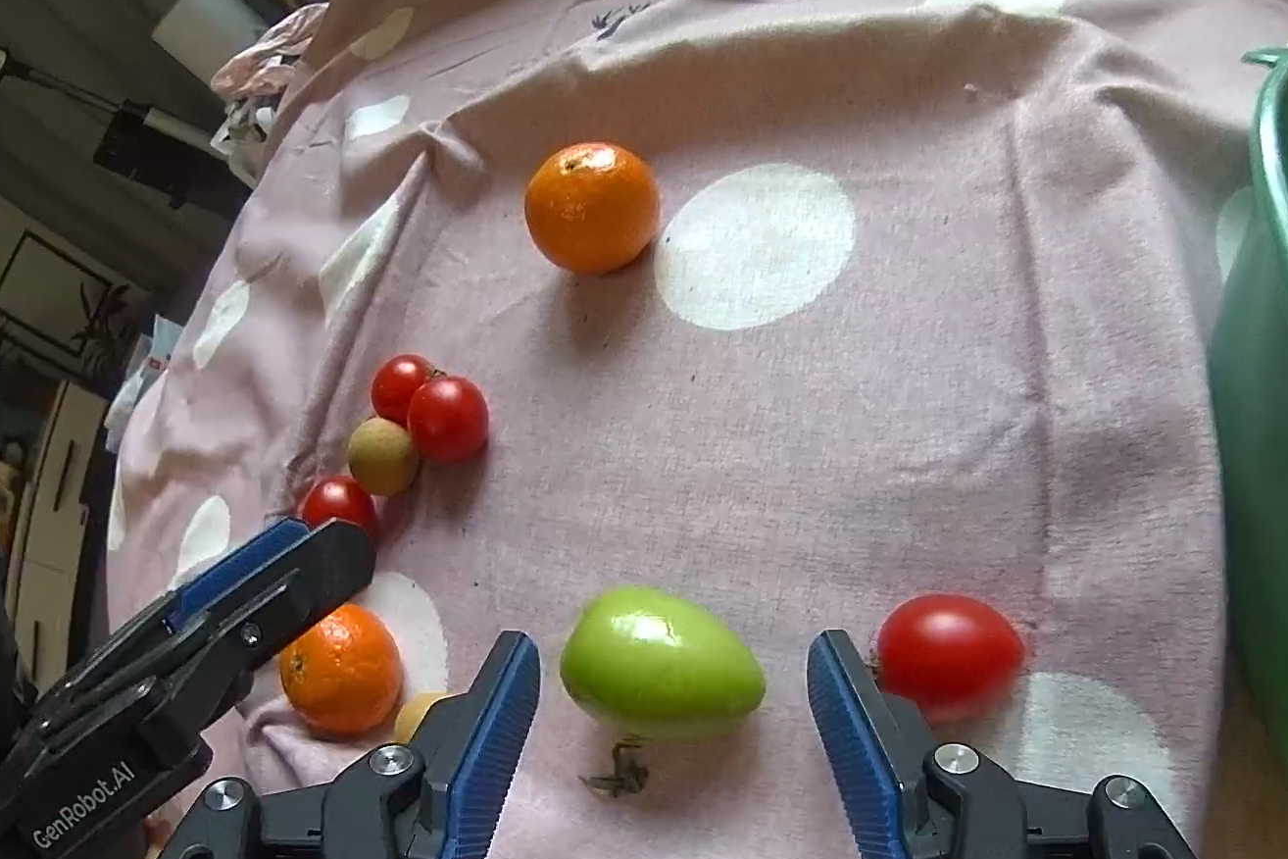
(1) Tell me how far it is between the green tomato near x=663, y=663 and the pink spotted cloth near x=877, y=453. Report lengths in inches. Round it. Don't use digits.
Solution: three inches
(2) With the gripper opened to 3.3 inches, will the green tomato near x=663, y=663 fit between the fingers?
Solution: yes
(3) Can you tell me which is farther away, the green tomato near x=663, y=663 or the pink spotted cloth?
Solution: the pink spotted cloth
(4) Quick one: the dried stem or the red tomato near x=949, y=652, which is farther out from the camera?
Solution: the dried stem
